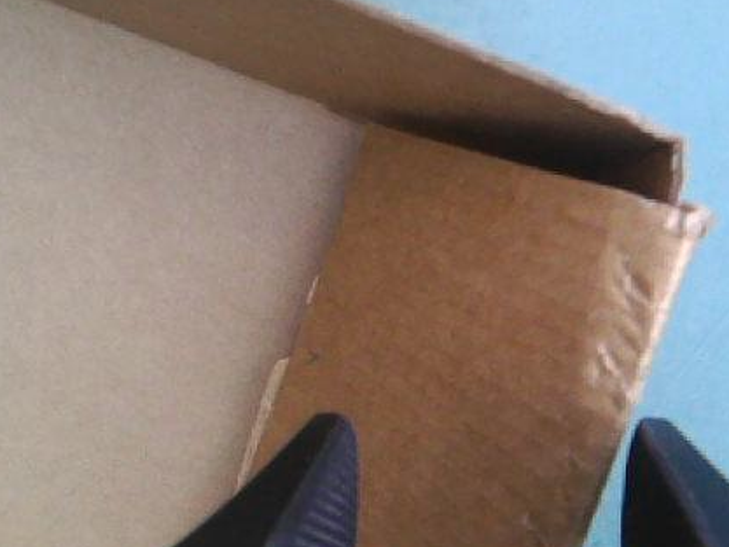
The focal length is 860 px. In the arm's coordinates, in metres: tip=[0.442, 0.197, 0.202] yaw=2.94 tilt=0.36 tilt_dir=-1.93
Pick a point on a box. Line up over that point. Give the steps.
Box: pixel (198, 159)
Going straight down, the gripper lands at: (485, 454)
Gap right in the image ≈ -0.069 m
Gap up in the image ≈ 0.054 m
Image right, in the arm's axes = (cos(yaw), sin(yaw)) = (cos(2.94), sin(2.94)) = (-0.980, 0.200)
Image up, in the arm's axes = (-sin(yaw), cos(yaw)) = (-0.200, -0.980)
Move = gap right * image right + gap up * image up = -0.069 * (-0.980, 0.200) + 0.054 * (-0.200, -0.980) = (0.057, -0.067) m
Target = tip + move = (0.442, 0.197) + (0.057, -0.067) = (0.499, 0.130) m
Length of the move = sqrt(0.057^2 + (-0.067)^2) = 0.088 m
Lined up to begin with (within 0.02 m)? 0.088 >= 0.02, so no
